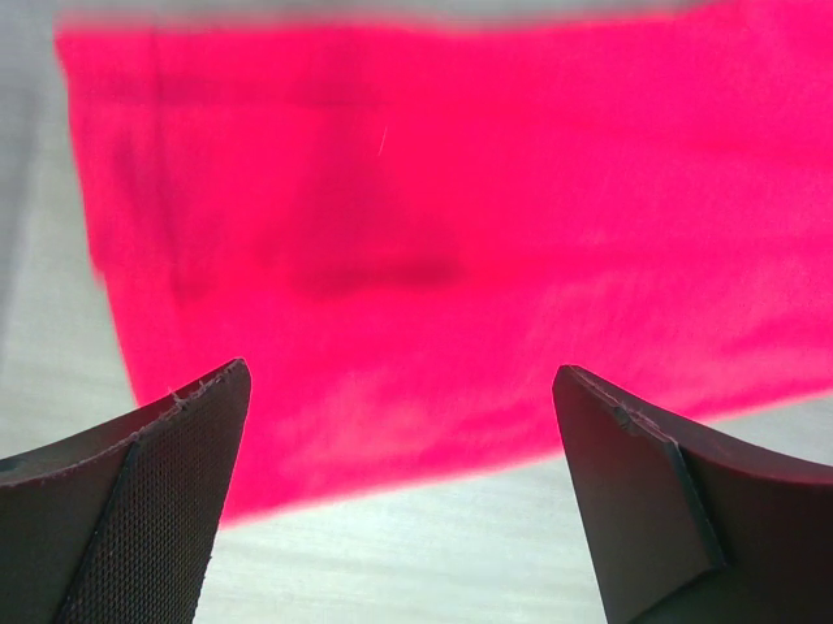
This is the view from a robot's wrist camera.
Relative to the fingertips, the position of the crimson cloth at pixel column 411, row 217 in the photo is higher.
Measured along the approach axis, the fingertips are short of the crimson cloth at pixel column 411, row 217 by 6.5 cm.
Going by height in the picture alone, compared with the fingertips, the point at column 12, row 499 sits lower.
